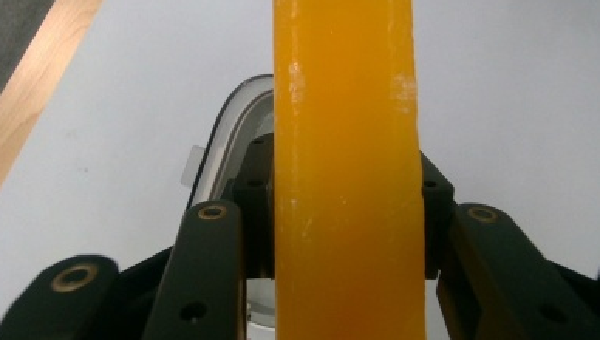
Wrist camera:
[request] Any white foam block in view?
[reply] No
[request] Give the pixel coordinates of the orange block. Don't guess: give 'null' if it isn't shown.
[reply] (348, 176)
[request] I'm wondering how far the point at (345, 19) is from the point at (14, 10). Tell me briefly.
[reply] Around 53.8 in.
